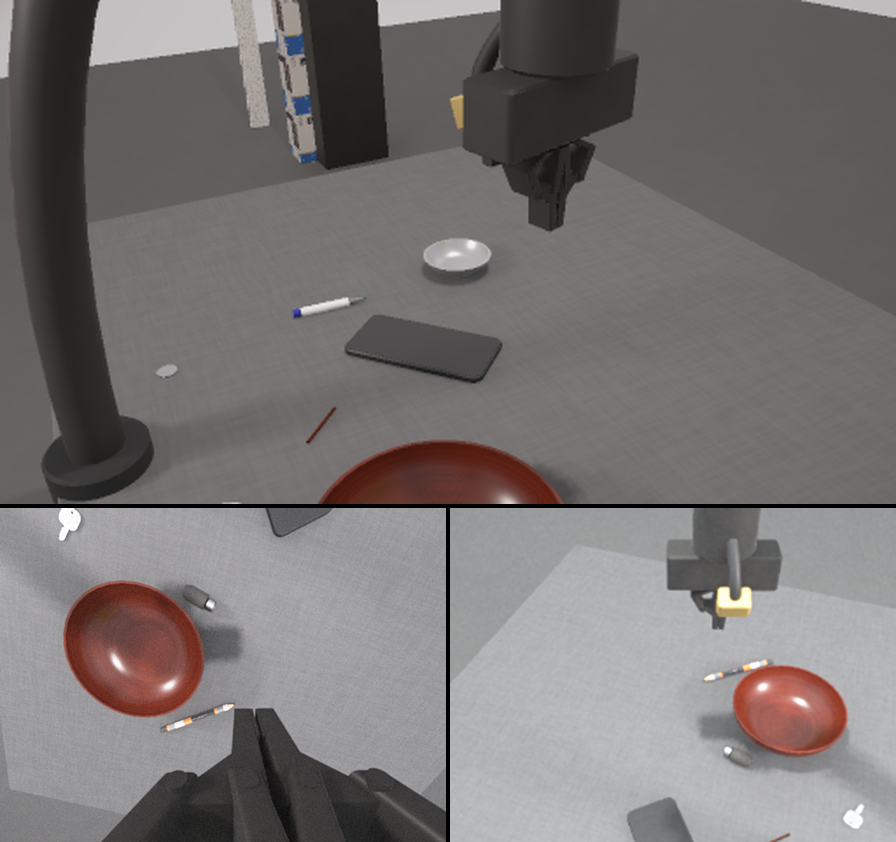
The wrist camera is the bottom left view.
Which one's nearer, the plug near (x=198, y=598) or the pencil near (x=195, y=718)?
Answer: plug
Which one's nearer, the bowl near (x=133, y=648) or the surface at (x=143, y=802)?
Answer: surface at (x=143, y=802)
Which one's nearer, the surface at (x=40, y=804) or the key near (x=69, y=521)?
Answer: key near (x=69, y=521)
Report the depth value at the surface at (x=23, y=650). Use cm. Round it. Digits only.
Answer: 32
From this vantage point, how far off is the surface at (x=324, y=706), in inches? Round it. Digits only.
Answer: 13
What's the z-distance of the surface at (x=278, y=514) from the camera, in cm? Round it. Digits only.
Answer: 24
